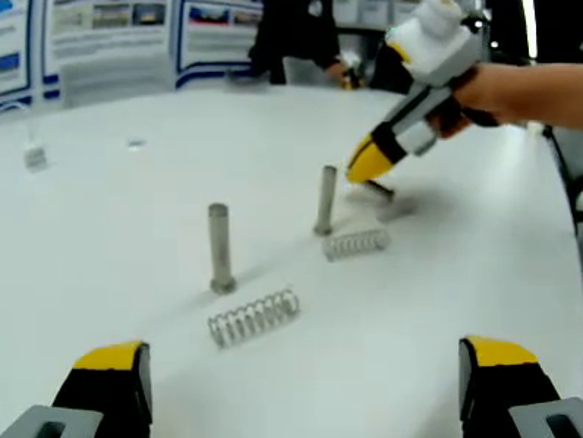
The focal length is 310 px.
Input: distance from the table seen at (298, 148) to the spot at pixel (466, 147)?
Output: It comes to 42.2 cm.
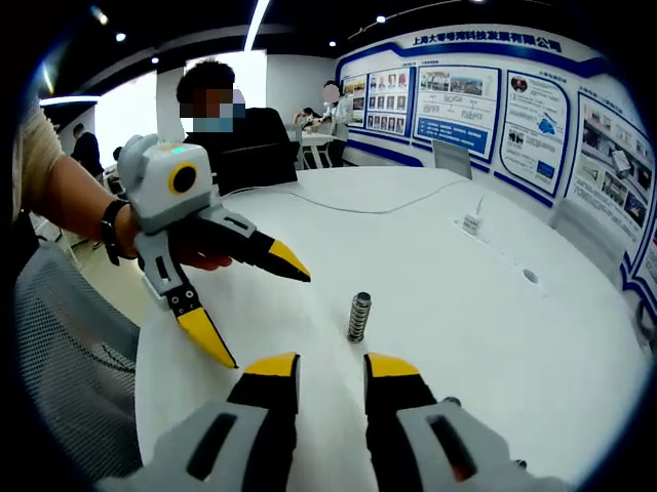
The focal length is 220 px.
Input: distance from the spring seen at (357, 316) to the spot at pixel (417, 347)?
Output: It comes to 7.6 cm.
